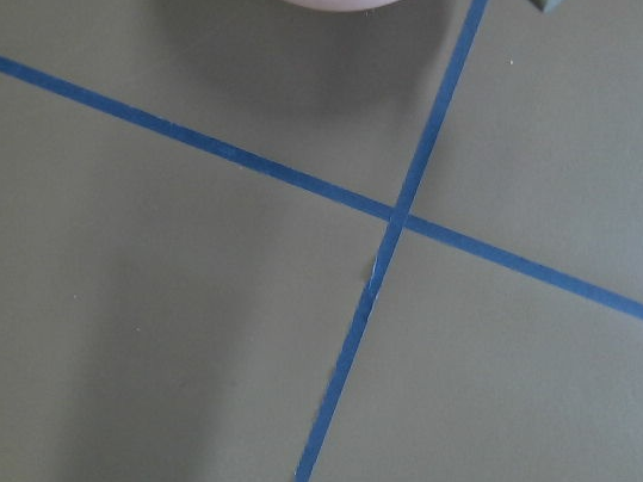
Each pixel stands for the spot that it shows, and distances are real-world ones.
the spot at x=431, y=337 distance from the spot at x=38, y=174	0.278 m
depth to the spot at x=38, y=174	0.352 m
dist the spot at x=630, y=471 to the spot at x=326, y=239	0.257 m
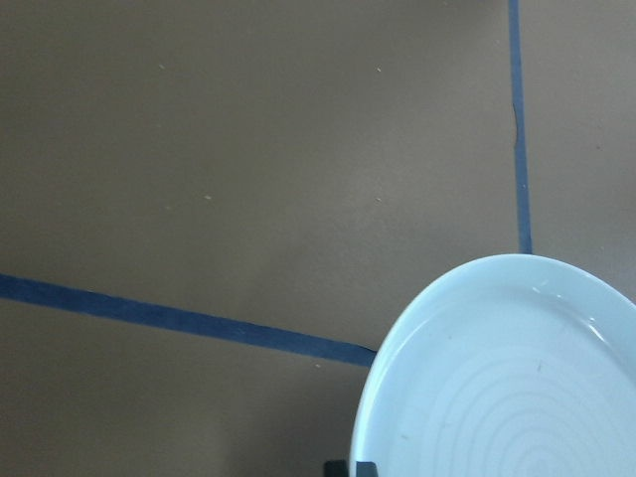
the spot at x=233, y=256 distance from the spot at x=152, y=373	0.064 m
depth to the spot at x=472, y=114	0.317 m
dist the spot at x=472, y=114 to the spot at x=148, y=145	0.212 m
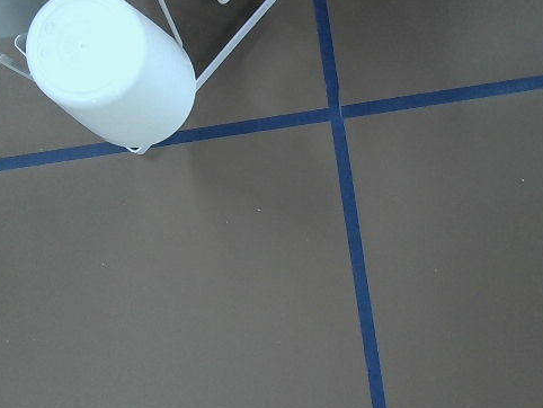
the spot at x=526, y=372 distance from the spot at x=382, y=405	0.105 m
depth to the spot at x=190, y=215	0.399 m
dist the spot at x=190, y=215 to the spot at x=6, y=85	0.182 m
